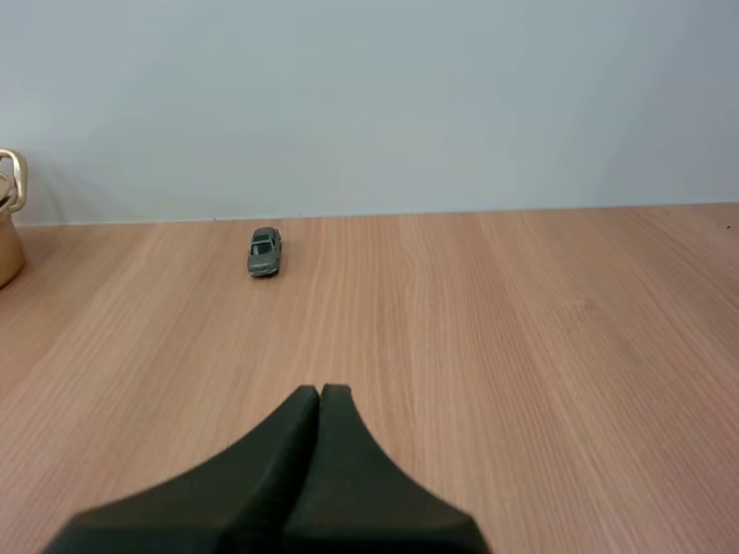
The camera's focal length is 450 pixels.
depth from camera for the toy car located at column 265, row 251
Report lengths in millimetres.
403 mm
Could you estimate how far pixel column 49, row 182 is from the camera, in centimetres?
46.9 cm
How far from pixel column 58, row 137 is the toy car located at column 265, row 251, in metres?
0.248 m
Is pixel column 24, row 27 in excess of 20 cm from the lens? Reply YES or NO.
YES
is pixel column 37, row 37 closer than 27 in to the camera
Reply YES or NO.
YES
